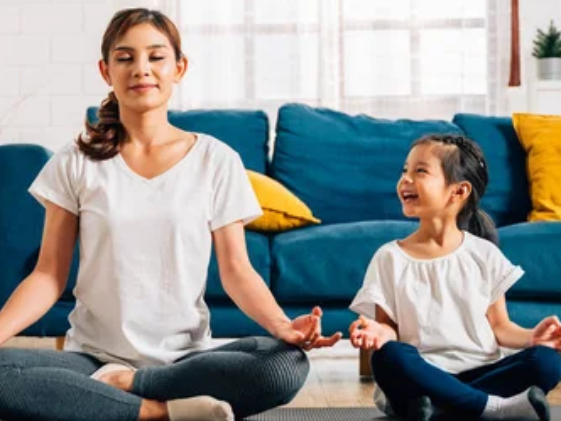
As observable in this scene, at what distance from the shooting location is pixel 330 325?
3.40 m

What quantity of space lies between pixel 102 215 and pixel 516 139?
2.26 metres

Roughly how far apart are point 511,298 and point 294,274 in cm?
63

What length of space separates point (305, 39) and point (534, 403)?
10.9ft

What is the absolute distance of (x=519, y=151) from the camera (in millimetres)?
4084

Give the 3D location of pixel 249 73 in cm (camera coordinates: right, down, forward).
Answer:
(-14, -62, 524)

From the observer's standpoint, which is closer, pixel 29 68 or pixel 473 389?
pixel 473 389

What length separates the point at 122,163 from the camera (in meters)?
2.25

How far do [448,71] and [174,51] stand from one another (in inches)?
124

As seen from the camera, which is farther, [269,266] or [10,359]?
[269,266]

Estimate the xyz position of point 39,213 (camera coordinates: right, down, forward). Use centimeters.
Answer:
(-73, 1, 354)

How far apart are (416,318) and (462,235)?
0.25 metres

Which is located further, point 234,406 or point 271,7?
point 271,7

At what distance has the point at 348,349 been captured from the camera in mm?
4952

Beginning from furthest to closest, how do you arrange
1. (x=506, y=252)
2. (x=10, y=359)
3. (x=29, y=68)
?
(x=29, y=68) > (x=506, y=252) > (x=10, y=359)

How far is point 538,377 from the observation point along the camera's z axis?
219 cm

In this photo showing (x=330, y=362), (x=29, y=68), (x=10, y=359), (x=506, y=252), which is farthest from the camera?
(x=29, y=68)

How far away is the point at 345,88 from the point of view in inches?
206

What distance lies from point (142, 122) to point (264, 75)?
3025 millimetres

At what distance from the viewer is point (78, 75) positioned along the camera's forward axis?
5136mm

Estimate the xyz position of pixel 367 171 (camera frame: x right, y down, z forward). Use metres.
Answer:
(0.30, -0.13, 4.01)

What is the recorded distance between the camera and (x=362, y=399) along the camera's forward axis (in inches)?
113

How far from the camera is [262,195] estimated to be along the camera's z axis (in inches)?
142
